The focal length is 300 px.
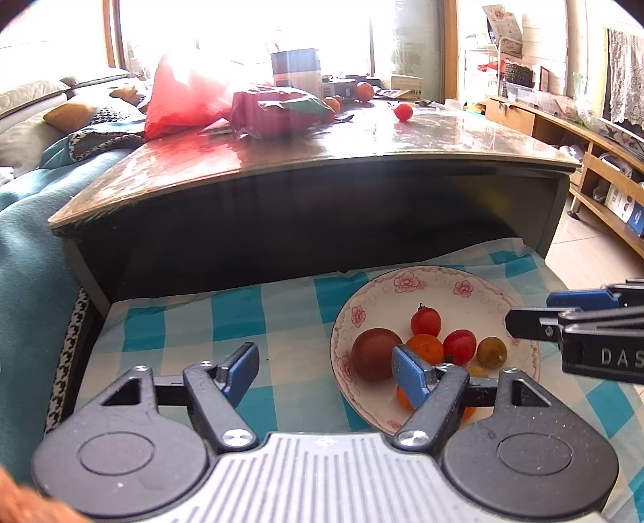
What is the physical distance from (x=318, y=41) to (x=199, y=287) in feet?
8.713

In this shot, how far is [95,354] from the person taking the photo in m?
0.259

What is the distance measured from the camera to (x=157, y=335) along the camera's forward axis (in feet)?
0.922

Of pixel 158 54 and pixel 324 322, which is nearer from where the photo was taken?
pixel 324 322

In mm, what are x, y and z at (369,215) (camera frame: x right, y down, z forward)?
(44, -63, 287)

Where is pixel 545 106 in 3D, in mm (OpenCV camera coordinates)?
(1087, -848, 986)

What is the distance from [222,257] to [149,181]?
10.8cm

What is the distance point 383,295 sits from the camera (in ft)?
0.936

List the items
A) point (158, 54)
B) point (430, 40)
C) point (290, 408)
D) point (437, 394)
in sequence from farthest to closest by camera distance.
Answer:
point (430, 40) → point (158, 54) → point (290, 408) → point (437, 394)

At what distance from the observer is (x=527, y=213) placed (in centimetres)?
32.6

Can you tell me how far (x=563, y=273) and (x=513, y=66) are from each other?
135.2 centimetres

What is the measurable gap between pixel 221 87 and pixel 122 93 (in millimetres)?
1332

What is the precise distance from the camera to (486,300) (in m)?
0.264

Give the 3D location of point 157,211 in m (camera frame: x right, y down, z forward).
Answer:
(-0.153, -0.062, 0.240)

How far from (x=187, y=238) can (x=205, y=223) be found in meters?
0.027

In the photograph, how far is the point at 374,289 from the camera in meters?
0.283

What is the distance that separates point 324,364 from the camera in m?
0.260

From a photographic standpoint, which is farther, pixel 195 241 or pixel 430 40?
pixel 430 40

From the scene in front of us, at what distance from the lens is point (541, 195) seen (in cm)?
30.6

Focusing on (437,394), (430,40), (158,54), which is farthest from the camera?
(430,40)

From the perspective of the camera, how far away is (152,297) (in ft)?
1.029

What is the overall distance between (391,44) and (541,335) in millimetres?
2802
